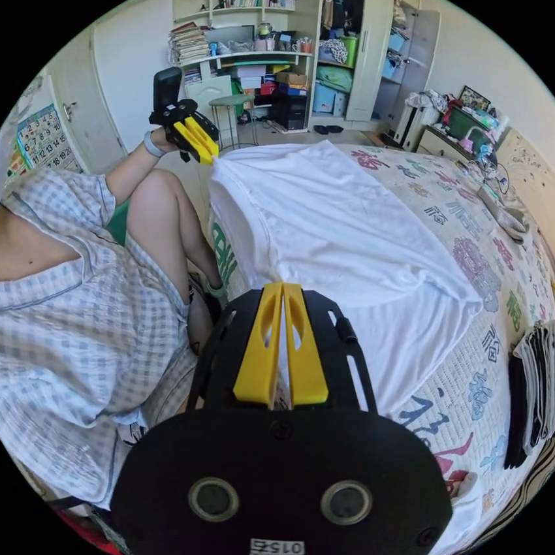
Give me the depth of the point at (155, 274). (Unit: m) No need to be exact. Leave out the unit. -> 0.41
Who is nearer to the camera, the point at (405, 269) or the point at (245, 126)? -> point at (405, 269)
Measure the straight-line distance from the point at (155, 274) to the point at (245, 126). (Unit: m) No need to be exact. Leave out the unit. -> 2.12
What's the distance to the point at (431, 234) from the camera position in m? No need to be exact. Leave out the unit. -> 0.30
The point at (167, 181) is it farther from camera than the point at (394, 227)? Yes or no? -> yes
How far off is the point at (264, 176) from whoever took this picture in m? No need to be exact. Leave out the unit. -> 0.34
